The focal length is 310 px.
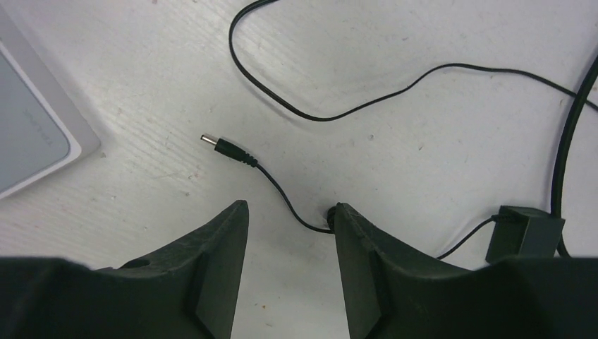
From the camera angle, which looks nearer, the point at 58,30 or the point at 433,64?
the point at 58,30

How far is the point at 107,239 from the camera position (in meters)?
0.184

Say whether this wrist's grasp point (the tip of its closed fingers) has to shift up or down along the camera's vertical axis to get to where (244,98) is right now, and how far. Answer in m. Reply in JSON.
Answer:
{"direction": "up", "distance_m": 0.060}

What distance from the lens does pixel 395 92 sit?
197 millimetres

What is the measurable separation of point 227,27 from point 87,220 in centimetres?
13.8

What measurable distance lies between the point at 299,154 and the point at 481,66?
13.5cm

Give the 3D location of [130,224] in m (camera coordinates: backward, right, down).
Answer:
(-0.185, -0.101, 0.034)

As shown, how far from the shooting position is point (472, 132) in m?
0.216

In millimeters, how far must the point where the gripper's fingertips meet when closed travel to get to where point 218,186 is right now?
61

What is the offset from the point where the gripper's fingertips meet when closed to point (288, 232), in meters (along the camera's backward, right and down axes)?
(-0.056, -0.002, 0.024)

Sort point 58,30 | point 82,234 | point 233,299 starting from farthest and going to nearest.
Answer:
1. point 82,234
2. point 58,30
3. point 233,299

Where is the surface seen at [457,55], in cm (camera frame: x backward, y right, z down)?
(-20.0, 10.6, -7.5)

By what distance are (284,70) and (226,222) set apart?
4.20 inches

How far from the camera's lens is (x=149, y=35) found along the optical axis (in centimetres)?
16.3

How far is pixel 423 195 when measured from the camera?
220 mm

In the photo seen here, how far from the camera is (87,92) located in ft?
0.536

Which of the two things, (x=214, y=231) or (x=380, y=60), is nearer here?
(x=214, y=231)

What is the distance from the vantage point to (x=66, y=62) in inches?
6.24

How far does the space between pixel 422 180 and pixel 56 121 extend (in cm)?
21.9

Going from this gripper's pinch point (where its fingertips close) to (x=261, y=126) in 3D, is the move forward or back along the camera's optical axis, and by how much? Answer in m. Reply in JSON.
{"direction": "forward", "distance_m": 0.037}

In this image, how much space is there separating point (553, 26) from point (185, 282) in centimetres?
27.6

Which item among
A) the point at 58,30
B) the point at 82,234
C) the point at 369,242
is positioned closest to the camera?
the point at 369,242

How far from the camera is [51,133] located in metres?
0.145

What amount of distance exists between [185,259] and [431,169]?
0.618 ft

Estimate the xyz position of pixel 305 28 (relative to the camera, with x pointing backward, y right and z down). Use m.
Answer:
(-0.177, 0.005, -0.082)

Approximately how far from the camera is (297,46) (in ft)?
0.587

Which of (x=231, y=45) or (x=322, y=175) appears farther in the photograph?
(x=322, y=175)
